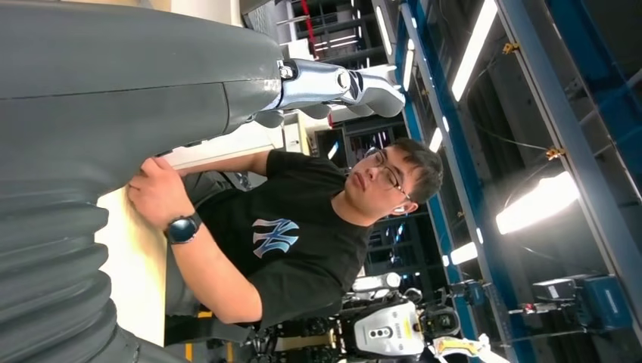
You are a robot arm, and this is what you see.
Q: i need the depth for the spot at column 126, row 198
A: ~51.8 cm.
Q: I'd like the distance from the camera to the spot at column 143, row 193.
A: ~50.8 cm.
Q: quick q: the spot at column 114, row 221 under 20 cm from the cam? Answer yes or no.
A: No.
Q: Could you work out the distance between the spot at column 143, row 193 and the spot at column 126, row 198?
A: ~3.6 cm.
